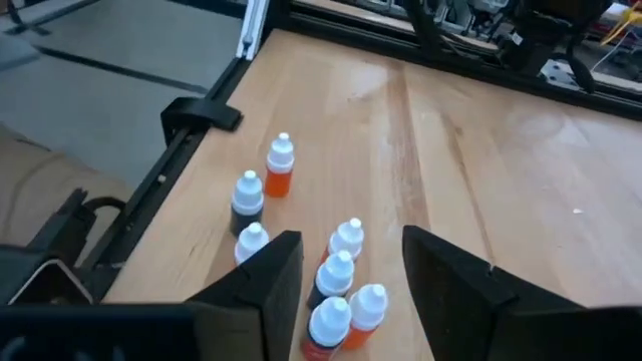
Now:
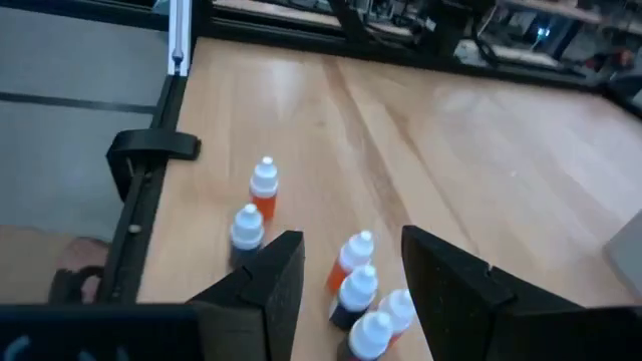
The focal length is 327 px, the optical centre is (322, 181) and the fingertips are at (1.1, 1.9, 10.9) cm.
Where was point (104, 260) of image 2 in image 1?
[128, 198]
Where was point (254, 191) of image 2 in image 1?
[269, 164]
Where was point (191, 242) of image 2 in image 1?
[204, 199]
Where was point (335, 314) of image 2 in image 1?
[311, 295]
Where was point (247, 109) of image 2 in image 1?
[296, 96]
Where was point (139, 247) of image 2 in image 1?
[160, 194]
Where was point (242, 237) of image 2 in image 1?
[239, 199]
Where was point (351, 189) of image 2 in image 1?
[375, 185]
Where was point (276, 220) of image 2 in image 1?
[289, 197]
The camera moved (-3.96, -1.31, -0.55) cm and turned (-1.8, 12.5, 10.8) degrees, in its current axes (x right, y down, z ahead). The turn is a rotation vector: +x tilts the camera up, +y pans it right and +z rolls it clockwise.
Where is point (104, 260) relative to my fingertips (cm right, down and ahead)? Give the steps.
Match in image 1: (128, 198)
Lens distortion: small
With the camera's turn undone = (128, 198) rotated by (1.8, -12.5, -10.8) degrees = (24, 240)
Shift in x = 24 − 104 = -80 px
Pixels from centre = 24 − 322 = -298 px
Depth = (focal length × move right − pixels from centre × move ahead) / shift = (327 × (-3.96) − (-298) × (-0.55)) / (-80) = (-1294.92 − 163.9) / (-80) = -1458.82 / (-80) = 18.2 cm
Right of the camera = (x − centre x) × depth / focal length = (104 − 322) × 18.2 / 327 = -12.1 cm
Down from the camera = (y − centre y) × depth / focal length = (260 − 181) × 18.2 / 327 = 4.4 cm
Offset = (right, down, depth) − fingertips = (-12.1, 4.4, 18.2) − (1.1, 1.9, 10.9) = (-13.2, 2.5, 7.3) cm
Between the fingers? no
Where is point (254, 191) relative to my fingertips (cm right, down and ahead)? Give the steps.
Match in image 1: (269, 164)
Lens distortion: small
With the camera's turn undone = (269, 164) rotated by (1.8, -12.5, -10.8) degrees = (189, 170)
Shift in x = 189 − 254 = -65 px
Pixels from centre = 189 − 322 = -133 px
Depth = (focal length × move right − pixels from centre × move ahead) / shift = (327 × (-3.96) − (-133) × (-0.55)) / (-65) = (-1294.92 − 73.15) / (-65) = -1368.07 / (-65) = 21.0 cm
Right of the camera = (x − centre x) × depth / focal length = (254 − 322) × 21.0 / 327 = -4.4 cm
Down from the camera = (y − centre y) × depth / focal length = (191 − 181) × 21.0 / 327 = 0.6 cm
Offset = (right, down, depth) − fingertips = (-4.4, 0.6, 21.0) − (1.1, 1.9, 10.9) = (-5.5, -1.3, 10.1) cm
Between the fingers? no
